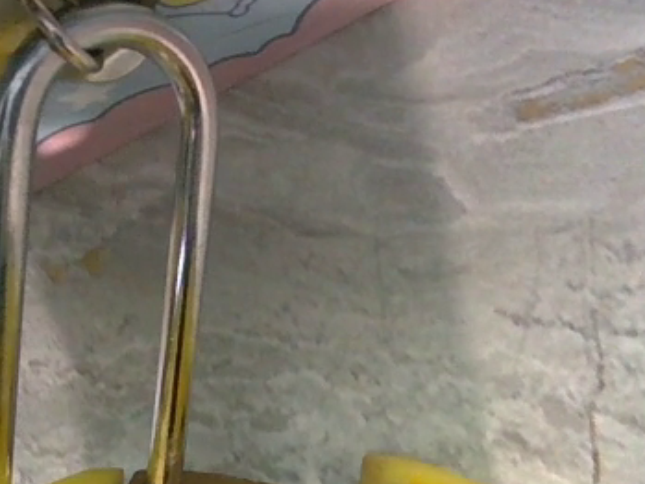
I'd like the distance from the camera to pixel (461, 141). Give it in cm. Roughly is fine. 9 centimetres
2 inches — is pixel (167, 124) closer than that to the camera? no
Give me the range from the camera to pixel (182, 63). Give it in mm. 67 millimetres
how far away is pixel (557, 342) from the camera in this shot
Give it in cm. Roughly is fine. 9 centimetres
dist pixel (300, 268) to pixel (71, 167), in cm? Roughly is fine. 4 centimetres
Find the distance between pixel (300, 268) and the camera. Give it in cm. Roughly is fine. 10 centimetres
